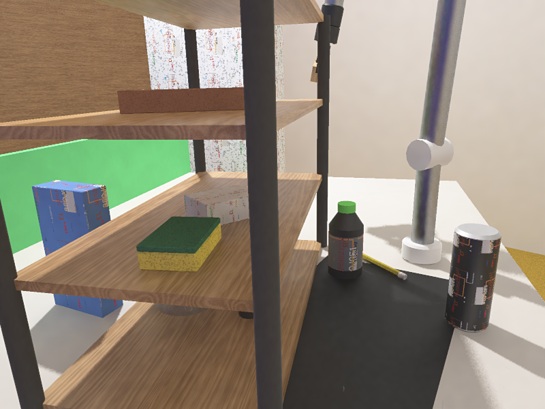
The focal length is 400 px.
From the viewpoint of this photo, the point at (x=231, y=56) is one hundred sixty-two centimetres away.
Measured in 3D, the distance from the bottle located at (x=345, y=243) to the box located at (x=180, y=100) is thirty-five centimetres.
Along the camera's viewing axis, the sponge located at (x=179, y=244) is thirty-seven centimetres out.
